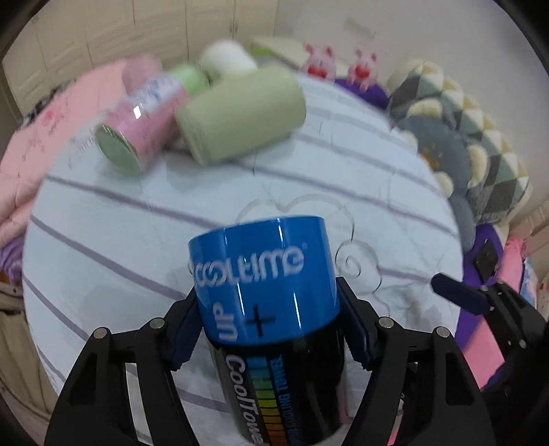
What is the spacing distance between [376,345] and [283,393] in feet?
0.131

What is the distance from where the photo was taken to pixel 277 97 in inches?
5.96

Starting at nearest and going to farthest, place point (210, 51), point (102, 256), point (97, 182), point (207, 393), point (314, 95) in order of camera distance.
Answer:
1. point (207, 393)
2. point (102, 256)
3. point (97, 182)
4. point (210, 51)
5. point (314, 95)

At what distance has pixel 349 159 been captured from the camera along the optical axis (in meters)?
0.210

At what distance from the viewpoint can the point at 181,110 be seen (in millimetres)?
144

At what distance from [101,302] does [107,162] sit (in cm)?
14.9

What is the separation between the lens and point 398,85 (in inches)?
23.72

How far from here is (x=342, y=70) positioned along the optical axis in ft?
2.981

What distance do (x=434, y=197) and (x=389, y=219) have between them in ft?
0.337

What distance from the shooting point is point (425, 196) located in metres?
0.205

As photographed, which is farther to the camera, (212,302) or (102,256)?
(102,256)

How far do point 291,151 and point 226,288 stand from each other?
0.169m

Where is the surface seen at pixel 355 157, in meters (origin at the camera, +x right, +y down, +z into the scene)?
(0.096, -0.076, 0.213)

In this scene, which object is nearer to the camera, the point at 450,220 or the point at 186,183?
the point at 186,183

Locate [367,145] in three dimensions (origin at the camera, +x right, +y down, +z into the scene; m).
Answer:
(0.120, -0.099, 0.227)

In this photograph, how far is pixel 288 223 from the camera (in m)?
0.074

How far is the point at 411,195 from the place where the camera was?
201 mm

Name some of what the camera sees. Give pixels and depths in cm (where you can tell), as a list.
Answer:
- folded pink blanket [34, 137]
- cup [268, 292]: 6.8 cm
